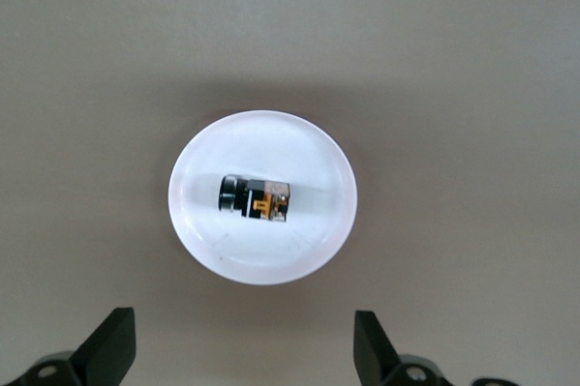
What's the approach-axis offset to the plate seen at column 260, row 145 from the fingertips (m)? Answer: 0.212
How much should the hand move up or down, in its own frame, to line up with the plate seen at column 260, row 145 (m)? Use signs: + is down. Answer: -0.073
